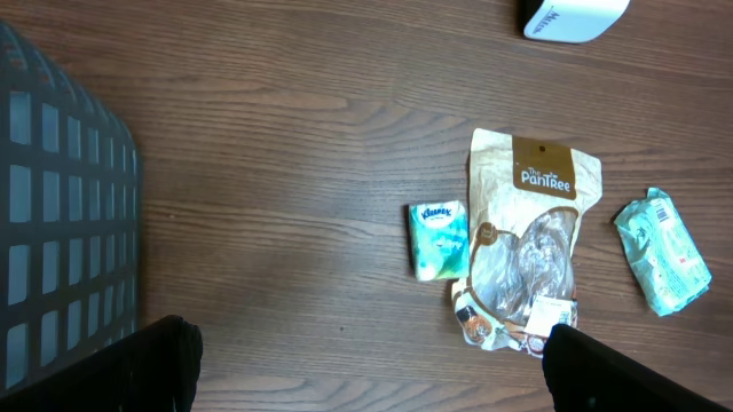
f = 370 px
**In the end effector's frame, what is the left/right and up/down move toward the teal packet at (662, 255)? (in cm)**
right: 31.6 centimetres, then down: 15.0 centimetres

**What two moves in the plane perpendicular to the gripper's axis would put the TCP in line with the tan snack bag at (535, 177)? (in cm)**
right: 17.1 centimetres, then down: 6.9 centimetres

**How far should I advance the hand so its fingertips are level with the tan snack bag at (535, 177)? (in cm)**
approximately 28.7 centimetres

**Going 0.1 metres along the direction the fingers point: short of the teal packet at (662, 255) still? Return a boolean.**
true

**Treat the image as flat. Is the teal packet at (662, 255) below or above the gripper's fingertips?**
above

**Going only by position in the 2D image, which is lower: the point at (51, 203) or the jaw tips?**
the jaw tips

